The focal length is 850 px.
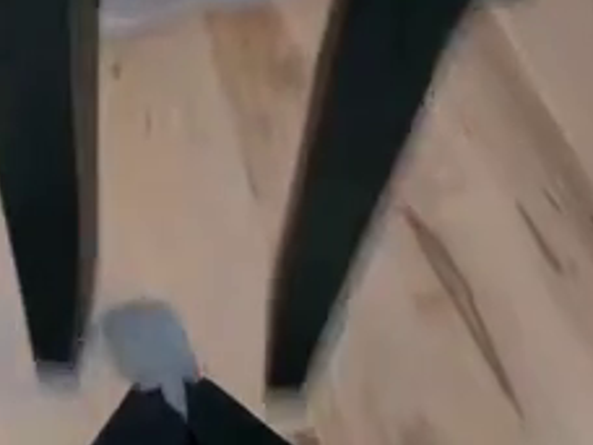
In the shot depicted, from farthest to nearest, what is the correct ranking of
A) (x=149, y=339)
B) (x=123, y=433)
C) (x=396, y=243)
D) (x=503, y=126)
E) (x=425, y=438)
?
(x=503, y=126) → (x=396, y=243) → (x=149, y=339) → (x=425, y=438) → (x=123, y=433)

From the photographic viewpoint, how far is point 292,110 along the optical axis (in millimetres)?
403

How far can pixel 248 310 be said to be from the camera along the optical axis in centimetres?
33.6

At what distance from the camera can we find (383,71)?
100 millimetres

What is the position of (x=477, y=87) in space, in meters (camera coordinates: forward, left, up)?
(0.412, -0.078, 0.060)

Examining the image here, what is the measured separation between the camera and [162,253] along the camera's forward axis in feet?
1.16

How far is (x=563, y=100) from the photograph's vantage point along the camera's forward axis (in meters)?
0.41

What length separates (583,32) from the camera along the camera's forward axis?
1.425ft

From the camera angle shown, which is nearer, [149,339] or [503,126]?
[149,339]

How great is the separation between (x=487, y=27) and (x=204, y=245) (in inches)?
7.18

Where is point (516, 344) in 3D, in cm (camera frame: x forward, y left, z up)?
(33.1, -7.8, -4.5)

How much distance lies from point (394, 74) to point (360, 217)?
0.053ft

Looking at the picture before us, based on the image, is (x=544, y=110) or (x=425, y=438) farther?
(x=544, y=110)

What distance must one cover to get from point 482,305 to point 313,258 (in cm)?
25.2

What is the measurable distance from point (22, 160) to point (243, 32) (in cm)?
35.2

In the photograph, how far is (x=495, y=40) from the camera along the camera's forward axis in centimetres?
43.2

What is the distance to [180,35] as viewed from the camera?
0.44m

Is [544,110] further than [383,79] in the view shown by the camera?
Yes

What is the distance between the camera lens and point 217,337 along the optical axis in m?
0.33

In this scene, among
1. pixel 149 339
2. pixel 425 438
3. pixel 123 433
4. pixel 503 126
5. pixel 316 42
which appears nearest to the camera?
pixel 123 433

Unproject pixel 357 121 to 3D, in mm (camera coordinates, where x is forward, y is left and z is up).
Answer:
(100, -6, 11)

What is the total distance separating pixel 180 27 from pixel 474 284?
201 millimetres

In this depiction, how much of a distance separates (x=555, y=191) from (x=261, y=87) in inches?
5.37
